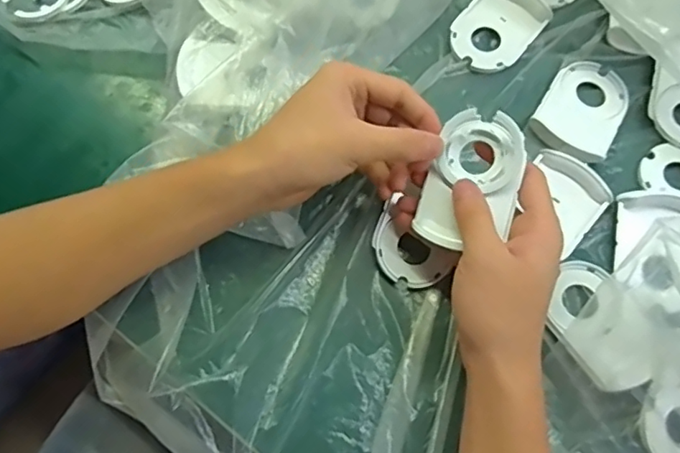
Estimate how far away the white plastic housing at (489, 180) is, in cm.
33.8
